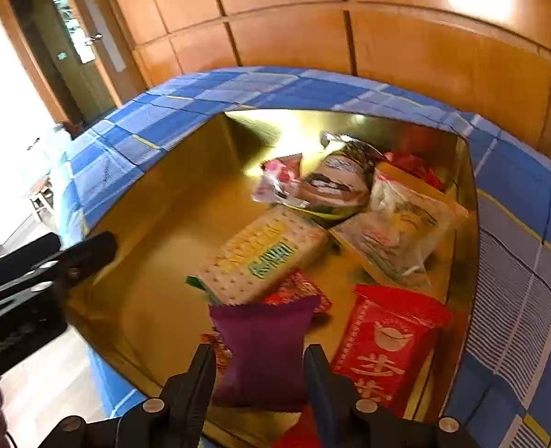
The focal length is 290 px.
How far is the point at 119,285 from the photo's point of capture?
233 mm

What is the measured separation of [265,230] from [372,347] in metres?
0.11

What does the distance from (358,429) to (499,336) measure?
0.501ft

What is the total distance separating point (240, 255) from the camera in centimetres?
19.7

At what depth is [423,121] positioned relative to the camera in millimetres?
334

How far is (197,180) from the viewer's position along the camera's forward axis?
0.32 meters

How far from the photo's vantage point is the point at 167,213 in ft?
0.96

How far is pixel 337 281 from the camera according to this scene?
0.19 m

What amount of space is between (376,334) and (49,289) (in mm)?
151

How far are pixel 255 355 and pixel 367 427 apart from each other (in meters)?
0.08

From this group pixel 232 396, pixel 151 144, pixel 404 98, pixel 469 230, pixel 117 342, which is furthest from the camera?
pixel 151 144

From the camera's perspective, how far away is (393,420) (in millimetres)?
60

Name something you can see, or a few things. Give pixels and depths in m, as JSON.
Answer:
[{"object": "cracker pack", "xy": [266, 253], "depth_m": 0.195}, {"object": "purple snack packet", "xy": [266, 351], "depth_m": 0.130}, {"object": "red packet", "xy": [390, 346], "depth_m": 0.129}, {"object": "gold tin box", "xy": [155, 202], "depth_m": 0.280}]

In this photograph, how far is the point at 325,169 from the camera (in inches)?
8.84

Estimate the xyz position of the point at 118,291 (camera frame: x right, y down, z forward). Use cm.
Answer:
(-14.5, 5.8, 22.9)

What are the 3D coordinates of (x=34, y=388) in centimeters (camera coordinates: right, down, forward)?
(-101.3, 62.9, 71.0)

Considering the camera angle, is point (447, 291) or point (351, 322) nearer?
point (351, 322)

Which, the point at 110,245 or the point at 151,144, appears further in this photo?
the point at 151,144
